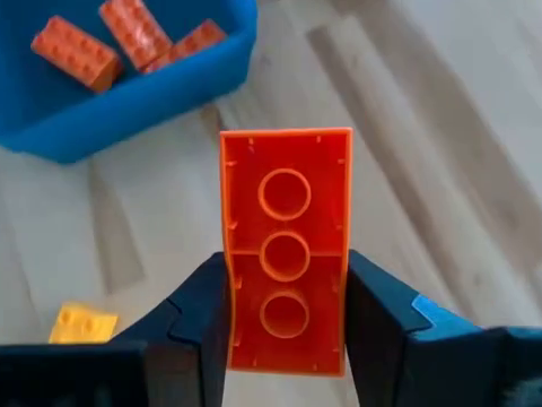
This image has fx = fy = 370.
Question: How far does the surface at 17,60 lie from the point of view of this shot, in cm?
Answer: around 27.9 centimeters

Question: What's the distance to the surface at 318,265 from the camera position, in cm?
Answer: around 9.1 centimeters

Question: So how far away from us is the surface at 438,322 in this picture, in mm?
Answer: around 67 millimeters

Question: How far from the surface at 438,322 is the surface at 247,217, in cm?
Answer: around 4.6 centimeters

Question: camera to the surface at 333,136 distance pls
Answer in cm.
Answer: around 8.7 centimeters

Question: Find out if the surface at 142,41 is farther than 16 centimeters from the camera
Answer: yes

